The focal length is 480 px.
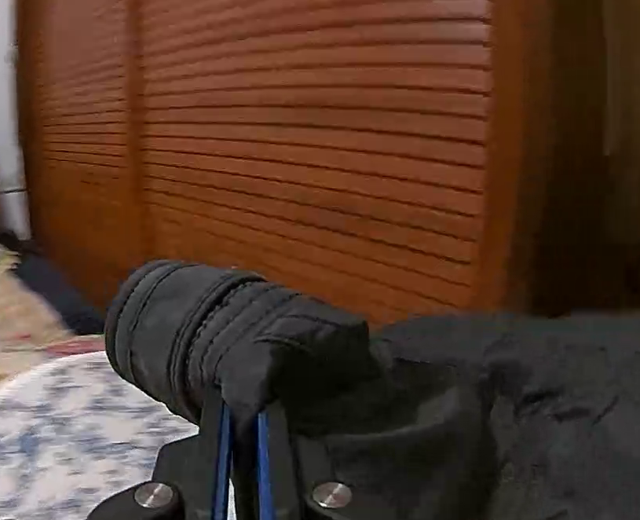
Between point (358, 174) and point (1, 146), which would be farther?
point (1, 146)

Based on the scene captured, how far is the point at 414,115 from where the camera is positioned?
0.505m

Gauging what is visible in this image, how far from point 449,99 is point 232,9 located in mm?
362

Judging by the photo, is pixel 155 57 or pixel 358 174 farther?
pixel 155 57

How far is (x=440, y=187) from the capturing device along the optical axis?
1.669 feet

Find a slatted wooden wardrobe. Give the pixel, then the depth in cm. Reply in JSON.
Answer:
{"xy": [297, 68], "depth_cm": 59.1}

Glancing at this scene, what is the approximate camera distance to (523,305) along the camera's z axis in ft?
1.606

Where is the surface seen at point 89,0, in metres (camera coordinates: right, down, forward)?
(-0.506, -0.612, 0.912)

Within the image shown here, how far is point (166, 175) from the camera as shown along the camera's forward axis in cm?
83.4

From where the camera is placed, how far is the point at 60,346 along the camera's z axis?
0.780 meters

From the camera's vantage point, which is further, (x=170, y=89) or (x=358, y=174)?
(x=170, y=89)

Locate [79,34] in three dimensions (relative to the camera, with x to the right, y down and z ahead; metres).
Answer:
(-0.553, -0.552, 0.970)

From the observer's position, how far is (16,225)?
5.404ft

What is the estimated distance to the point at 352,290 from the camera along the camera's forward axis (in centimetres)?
61.7

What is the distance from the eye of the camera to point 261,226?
2.300ft

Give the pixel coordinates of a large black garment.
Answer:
(611, 461)

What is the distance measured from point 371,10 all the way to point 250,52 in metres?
0.209

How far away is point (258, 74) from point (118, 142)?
1.452ft

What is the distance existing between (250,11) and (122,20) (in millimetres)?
386
